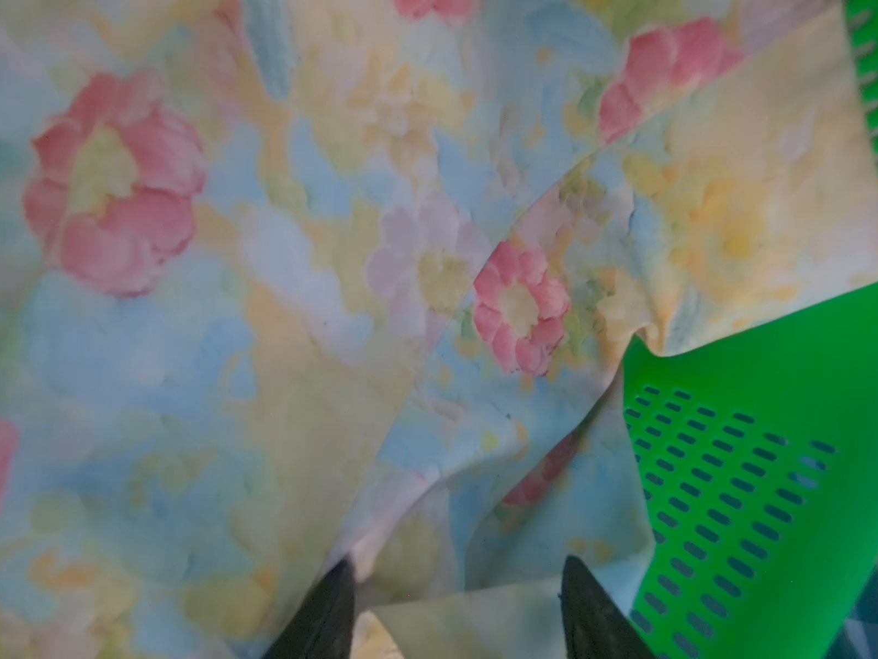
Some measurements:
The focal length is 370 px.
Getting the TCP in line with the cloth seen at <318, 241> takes 3.5 centimeters left and 6.9 centimeters up.
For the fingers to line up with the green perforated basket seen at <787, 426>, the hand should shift 12.1 centimeters right.
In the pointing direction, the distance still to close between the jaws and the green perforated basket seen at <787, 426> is 4.6 centimeters.
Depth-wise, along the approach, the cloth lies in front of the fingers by 3.7 centimeters.
